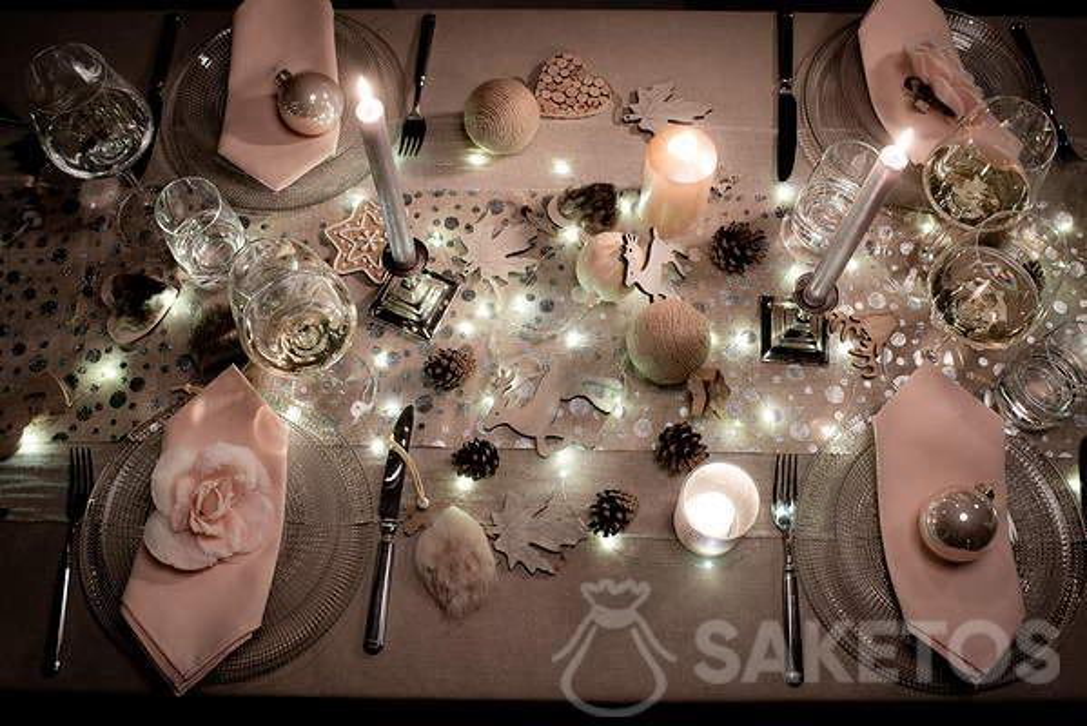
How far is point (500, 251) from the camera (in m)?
1.19
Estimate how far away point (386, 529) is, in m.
1.03
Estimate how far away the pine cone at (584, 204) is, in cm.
118.2
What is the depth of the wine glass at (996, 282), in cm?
114.6
